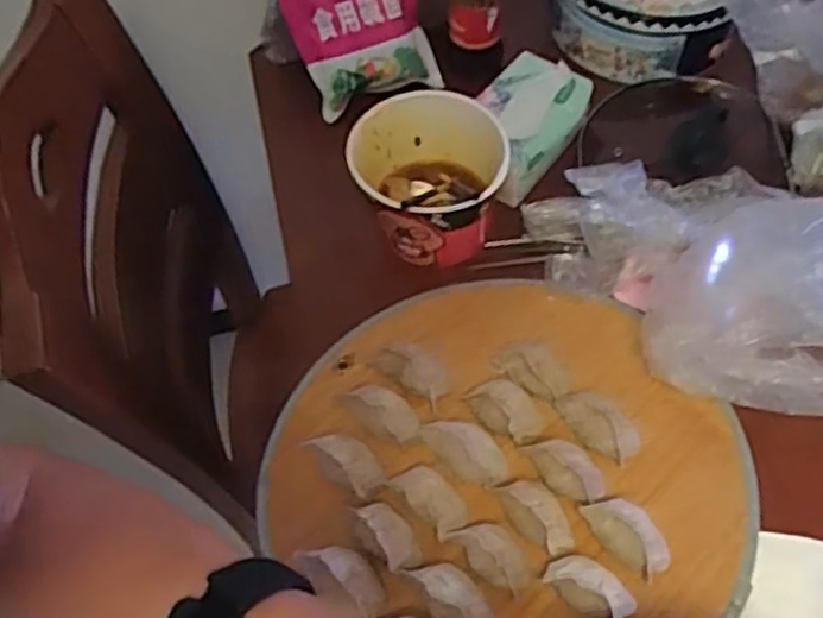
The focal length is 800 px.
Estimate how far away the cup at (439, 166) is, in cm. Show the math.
Edges: (426, 90), (426, 268)
Real size ≈ 16.8 cm
Size in pixels = 268 - 90 = 178 px
Depth = focal length × real size / size in pixels = 800 × 16.8 / 178 = 75.5 cm
